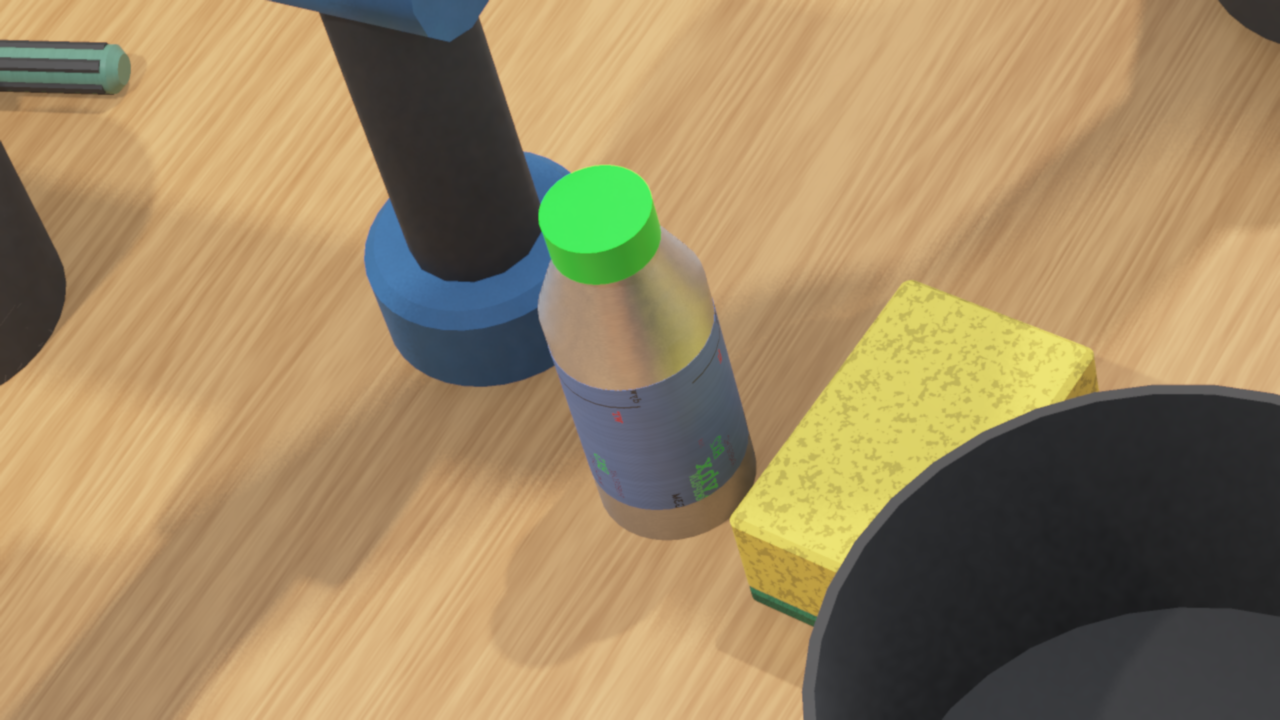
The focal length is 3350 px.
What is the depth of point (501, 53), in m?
1.077
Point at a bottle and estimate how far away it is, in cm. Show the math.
Location: (641, 359)
Opposite edges: (560, 378), (719, 325)
Size in the image = √((719 - 560)² + (378 - 325)²) = 168 px
Actual size ≈ 4.5 cm
Depth = focal length · actual size / size in the image = 3350 · 4.5 / 168 = 89.7 cm
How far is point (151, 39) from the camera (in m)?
1.113
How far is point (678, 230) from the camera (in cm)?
101.6
